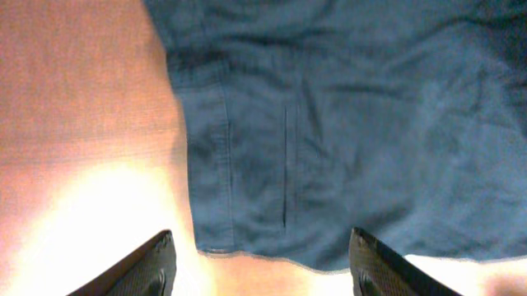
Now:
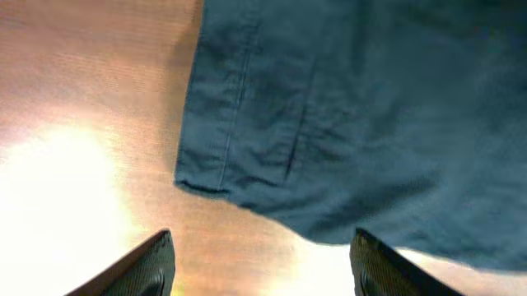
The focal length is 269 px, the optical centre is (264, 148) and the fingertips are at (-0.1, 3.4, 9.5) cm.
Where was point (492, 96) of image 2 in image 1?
[436, 134]
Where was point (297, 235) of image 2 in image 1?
[307, 269]
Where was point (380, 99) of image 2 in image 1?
[345, 152]
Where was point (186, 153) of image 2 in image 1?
[200, 227]
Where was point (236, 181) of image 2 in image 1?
[245, 238]
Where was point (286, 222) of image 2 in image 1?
[295, 261]
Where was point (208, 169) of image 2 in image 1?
[220, 235]
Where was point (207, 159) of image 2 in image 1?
[217, 228]
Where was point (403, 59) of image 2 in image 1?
[355, 118]
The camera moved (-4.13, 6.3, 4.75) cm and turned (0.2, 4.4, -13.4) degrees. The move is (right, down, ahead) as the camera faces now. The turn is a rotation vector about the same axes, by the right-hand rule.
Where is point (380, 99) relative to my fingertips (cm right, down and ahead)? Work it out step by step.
Same point in image 1: (345, 152)
Lens distortion: small
With the camera's turn undone = (345, 152) rotated by (-0.2, -4.4, 13.4) degrees = (320, 169)
Disparity in y = 169 - 99 = 70 px
Pixels from centre = 169 - 148 = 21 px
Depth = (focal length × move down - pixels from centre × move ahead) / disparity = (269 × 6.3 - 21 × 4.75) / 70 = (1694.7 - 99.75) / 70 = 1594.95 / 70 = 22.8 cm
Right of the camera = (x - centre x) × depth / focal length = (380 - 264) × 22.8 / 269 = 9.8 cm
Down from the camera = (y - centre y) × depth / focal length = (99 - 148) × 22.8 / 269 = -4.2 cm
From the fingertips = (right, down, depth) - fingertips = (9.8, -4.2, 22.8) - (-0.1, 3.4, 9.5) = (9.9, -7.6, 13.3) cm
Would closing now pinch that exact spot? no
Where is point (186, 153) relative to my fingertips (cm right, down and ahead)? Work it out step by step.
Same point in image 1: (200, 227)
Lens distortion: small
With the camera's turn undone = (200, 227) rotated by (-0.2, -4.4, 13.4) degrees = (161, 210)
Disparity in y = 210 - 153 = 57 px
Pixels from centre = 210 - 148 = 62 px
Depth = (focal length × move down - pixels from centre × move ahead) / disparity = (269 × 6.3 - 62 × 4.75) / 57 = (1694.7 - 294.5) / 57 = 1400.2 / 57 = 24.6 cm
Right of the camera = (x - centre x) × depth / focal length = (186 - 264) × 24.6 / 269 = -7.1 cm
Down from the camera = (y - centre y) × depth / focal length = (153 - 148) × 24.6 / 269 = 0.5 cm
From the fingertips = (right, down, depth) - fingertips = (-7.1, 0.5, 24.6) - (-0.1, 3.4, 9.5) = (-7.0, -2.9, 15.1) cm
Would closing now pinch that exact spot? no
